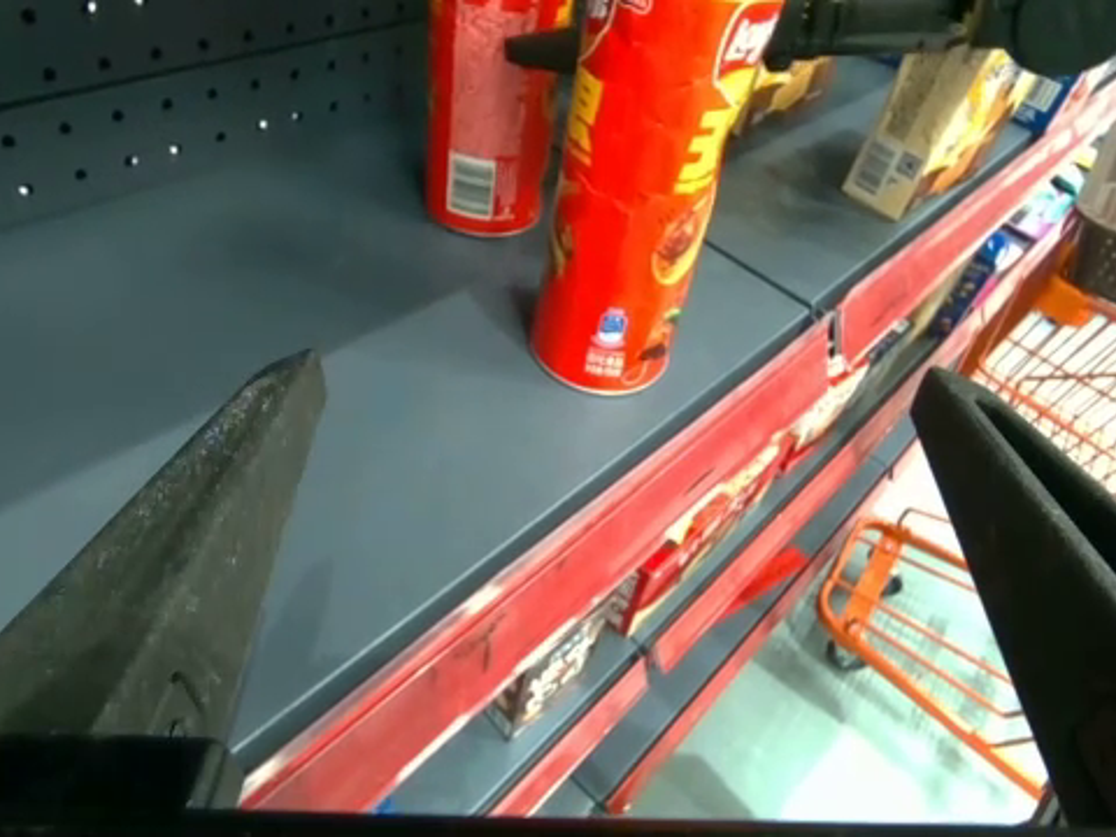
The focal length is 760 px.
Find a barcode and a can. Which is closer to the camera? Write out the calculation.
Barcode: pixel (473, 173), depth ≈ 38.3 cm
Can: pixel (668, 56), depth ≈ 23.5 cm
Comparison: 23.5 < 38.3
Answer: can
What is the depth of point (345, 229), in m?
0.396
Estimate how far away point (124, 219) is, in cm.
37.4
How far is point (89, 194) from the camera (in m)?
0.374
